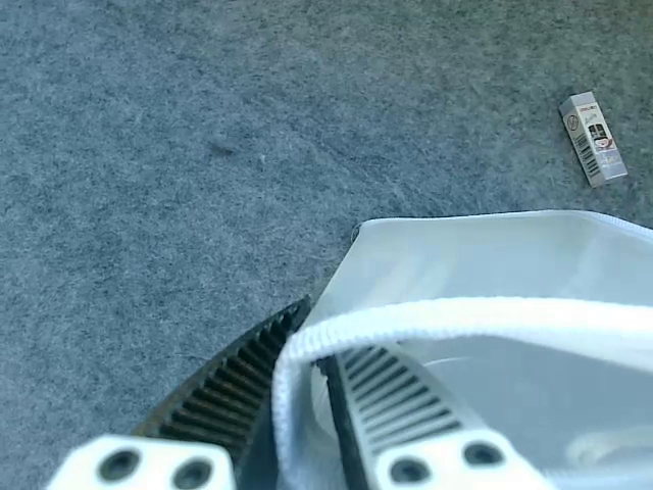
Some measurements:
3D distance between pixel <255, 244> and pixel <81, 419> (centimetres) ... 13.6
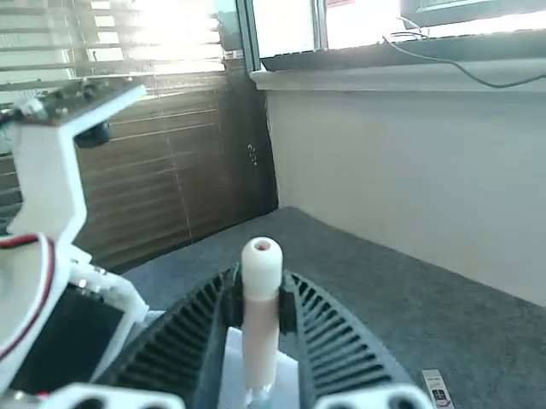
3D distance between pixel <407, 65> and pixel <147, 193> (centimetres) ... 49.0
